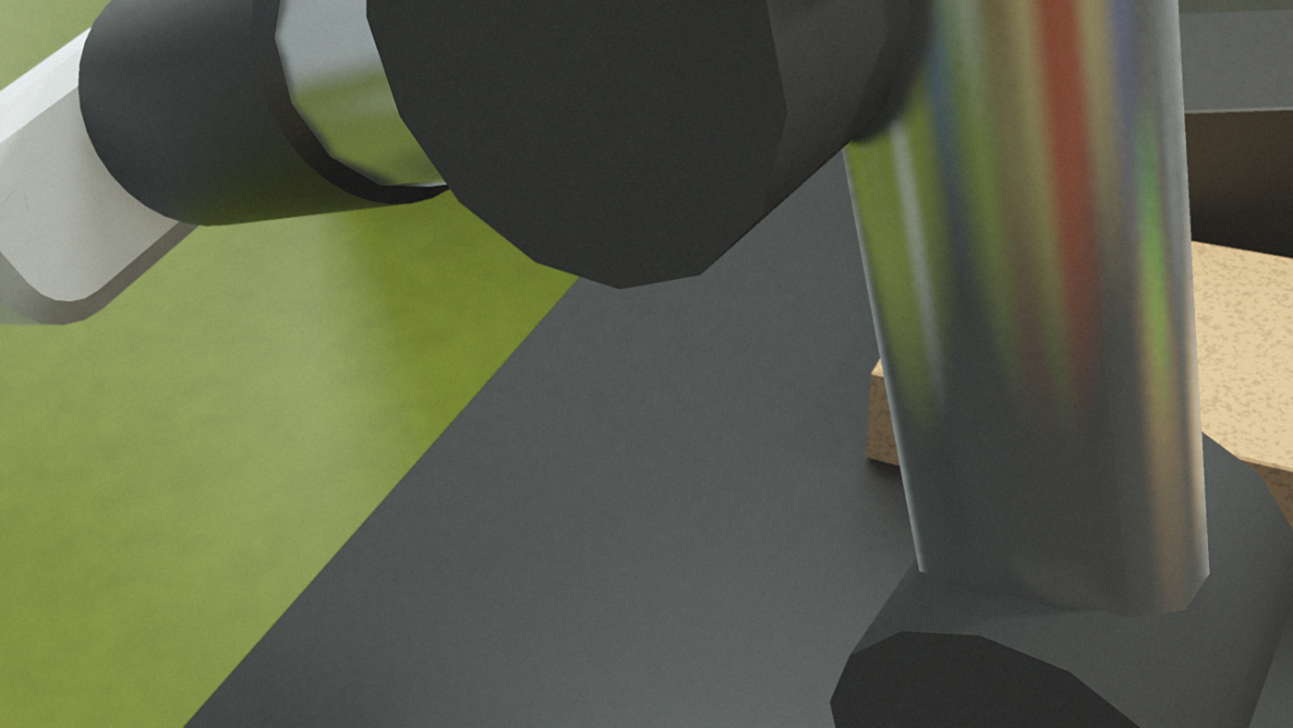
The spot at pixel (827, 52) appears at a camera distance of 15 centimeters.
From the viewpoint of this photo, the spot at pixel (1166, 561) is 20 centimeters away.
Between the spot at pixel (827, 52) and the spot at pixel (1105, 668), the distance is 10 centimeters.
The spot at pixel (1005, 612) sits 20 centimeters from the camera.
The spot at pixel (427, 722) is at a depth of 37 centimeters.
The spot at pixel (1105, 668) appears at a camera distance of 19 centimeters.
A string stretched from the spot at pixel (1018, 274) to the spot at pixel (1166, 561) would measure 6 centimeters.
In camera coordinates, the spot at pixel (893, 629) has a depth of 21 centimeters.
